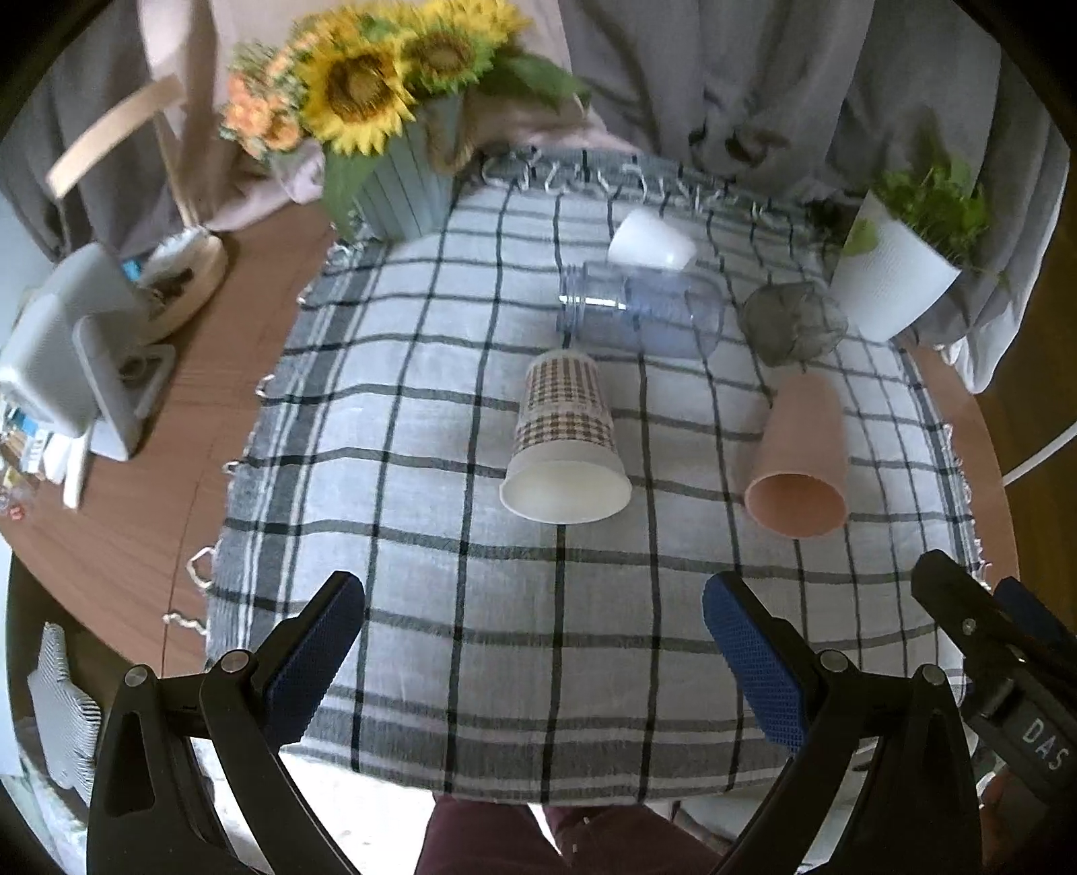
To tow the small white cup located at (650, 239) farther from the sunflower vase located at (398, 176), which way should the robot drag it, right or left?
right
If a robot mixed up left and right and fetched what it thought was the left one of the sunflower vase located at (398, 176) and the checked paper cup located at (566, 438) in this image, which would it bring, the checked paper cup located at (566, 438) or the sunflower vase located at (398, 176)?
the checked paper cup
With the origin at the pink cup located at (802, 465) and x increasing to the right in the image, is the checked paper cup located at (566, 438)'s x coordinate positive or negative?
negative
